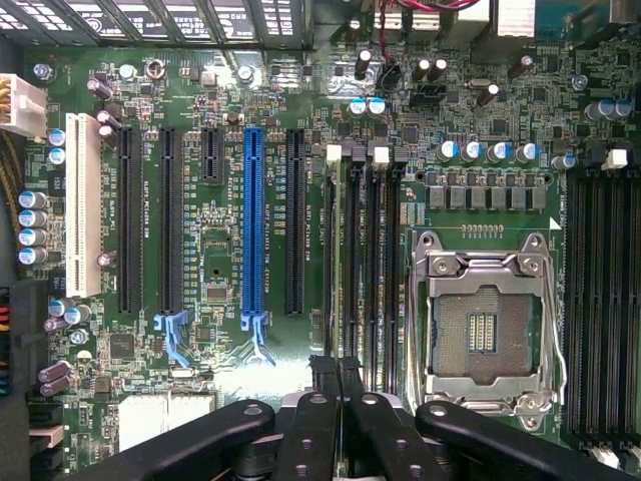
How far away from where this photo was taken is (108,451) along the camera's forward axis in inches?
7.85

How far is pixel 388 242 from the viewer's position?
199 millimetres

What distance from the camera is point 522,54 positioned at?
0.632ft

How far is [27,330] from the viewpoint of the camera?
0.18m

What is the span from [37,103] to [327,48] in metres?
0.14

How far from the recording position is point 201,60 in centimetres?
19.6

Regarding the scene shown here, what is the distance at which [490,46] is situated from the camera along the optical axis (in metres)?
0.18

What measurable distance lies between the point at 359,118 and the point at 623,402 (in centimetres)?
20.1

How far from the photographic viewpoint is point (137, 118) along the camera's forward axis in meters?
0.20

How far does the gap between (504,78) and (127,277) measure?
0.702 ft

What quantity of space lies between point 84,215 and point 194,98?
7.8 centimetres

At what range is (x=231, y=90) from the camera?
19.7 centimetres

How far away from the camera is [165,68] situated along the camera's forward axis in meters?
0.20

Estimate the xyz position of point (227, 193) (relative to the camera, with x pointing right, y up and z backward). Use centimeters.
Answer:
(-4.6, 2.6, -19.8)

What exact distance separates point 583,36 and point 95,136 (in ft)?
0.81

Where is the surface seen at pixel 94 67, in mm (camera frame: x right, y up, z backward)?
(-112, 89, -195)

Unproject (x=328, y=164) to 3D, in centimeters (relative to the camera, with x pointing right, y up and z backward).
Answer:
(0.4, 3.7, -18.4)

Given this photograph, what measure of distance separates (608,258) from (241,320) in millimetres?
190
